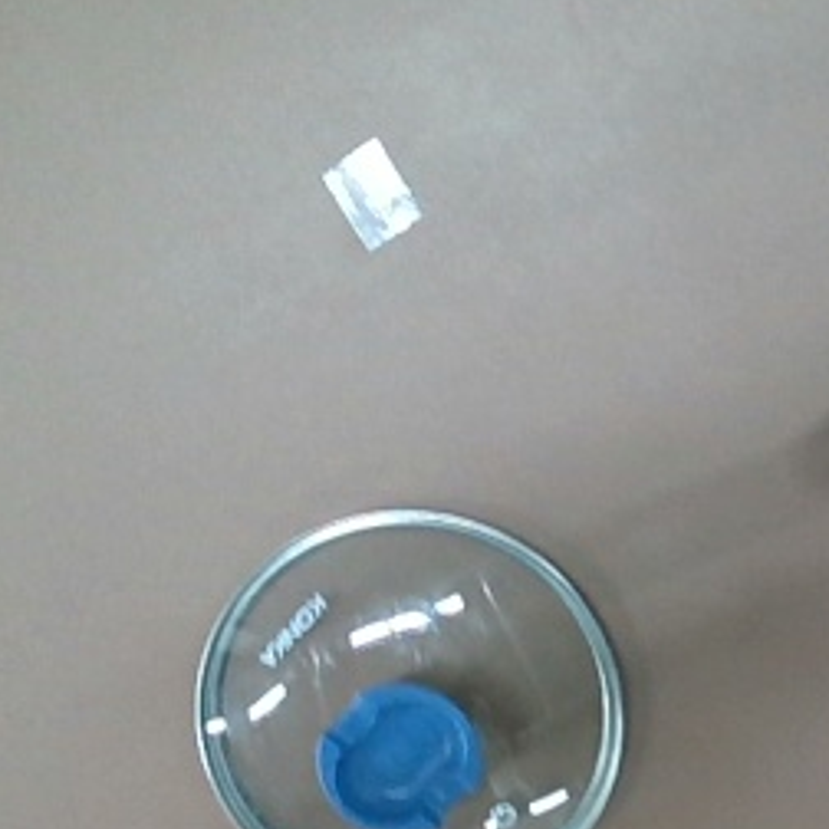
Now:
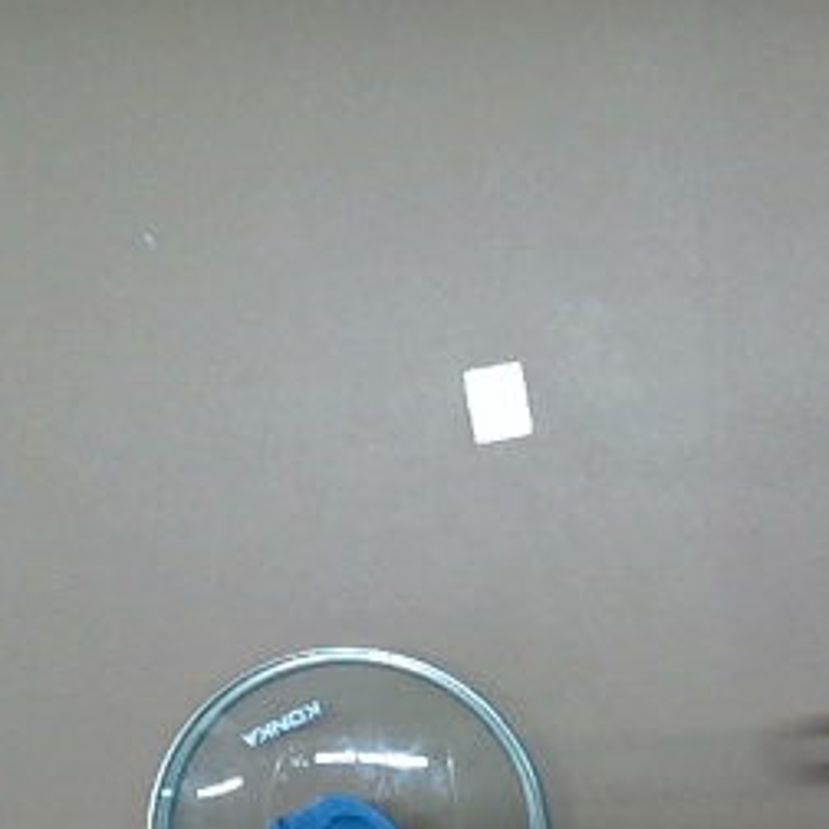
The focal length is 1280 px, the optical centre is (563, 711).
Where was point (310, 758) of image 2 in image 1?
[341, 648]
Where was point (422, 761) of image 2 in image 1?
[457, 603]
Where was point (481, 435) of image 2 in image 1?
[370, 240]
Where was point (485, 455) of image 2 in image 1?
[382, 260]
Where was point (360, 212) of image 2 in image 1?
[133, 36]
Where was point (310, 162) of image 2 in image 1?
[55, 0]
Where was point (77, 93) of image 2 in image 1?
out of view
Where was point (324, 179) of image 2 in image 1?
[78, 13]
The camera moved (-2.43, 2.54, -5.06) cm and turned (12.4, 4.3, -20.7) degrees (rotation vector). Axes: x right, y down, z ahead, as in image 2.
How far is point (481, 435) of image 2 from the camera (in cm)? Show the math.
Same point in image 1: (370, 240)
Lens distortion: small
Corrected for the turn = (370, 240) rotated by (-12.4, -4.3, 20.7) degrees = (410, 476)
Shift in x = 410 - 481 = -71 px
Pixels from centre = 410 - 563 = -153 px
Depth = (focal length * move right - pixels from centre * move ahead) / shift = (1280 * (-2.43) - (-153) * (-5.06)) / (-71) = (-3110.4 - 774.18) / (-71) = -3884.58 / (-71) = 54.7 cm
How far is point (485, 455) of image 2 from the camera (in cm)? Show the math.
Same point in image 1: (382, 260)
Lens distortion: small
Corrected for the turn = (382, 260) rotated by (-12.4, -4.3, 20.7) degrees = (413, 496)
Shift in x = 413 - 485 = -72 px
Pixels from centre = 413 - 563 = -150 px
Depth = (focal length * move right - pixels from centre * move ahead) / shift = (1280 * (-2.43) - (-150) * (-5.06)) / (-72) = (-3110.4 - 759) / (-72) = -3869.4 / (-72) = 53.7 cm
